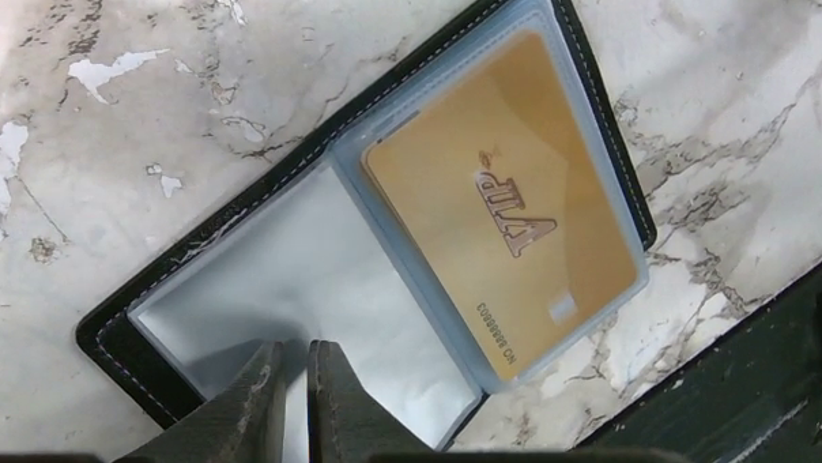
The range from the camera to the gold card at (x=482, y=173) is 155 mm.
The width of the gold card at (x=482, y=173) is 55 mm.
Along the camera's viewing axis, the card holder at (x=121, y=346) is 138 mm out.
